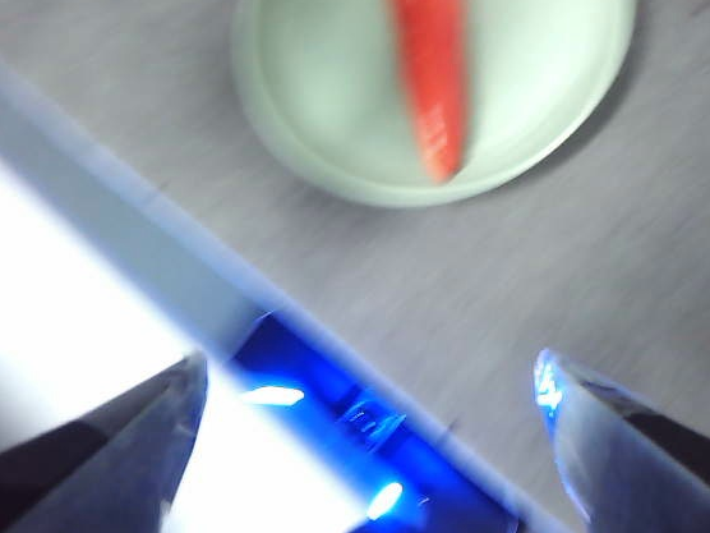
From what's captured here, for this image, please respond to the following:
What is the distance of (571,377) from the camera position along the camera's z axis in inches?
3.82

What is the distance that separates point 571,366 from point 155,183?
30.4cm

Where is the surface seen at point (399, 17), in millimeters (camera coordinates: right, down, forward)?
(23, -128, 295)

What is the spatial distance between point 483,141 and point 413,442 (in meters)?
0.158

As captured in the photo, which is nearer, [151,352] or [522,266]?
[522,266]

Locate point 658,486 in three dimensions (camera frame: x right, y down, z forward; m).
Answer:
(0.037, 0.027, 0.070)

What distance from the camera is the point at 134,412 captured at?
0.081m

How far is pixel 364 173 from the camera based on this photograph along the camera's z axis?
314 mm

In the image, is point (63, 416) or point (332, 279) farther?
point (63, 416)

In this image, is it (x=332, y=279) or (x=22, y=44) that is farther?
(x=22, y=44)

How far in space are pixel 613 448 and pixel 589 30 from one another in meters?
0.261

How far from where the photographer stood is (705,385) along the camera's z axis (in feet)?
0.836

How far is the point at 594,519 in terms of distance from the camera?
54 millimetres

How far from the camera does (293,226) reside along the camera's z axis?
1.061ft

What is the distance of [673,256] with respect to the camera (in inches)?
10.49

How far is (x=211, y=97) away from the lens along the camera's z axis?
35.1 cm

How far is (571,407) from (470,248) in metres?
0.202
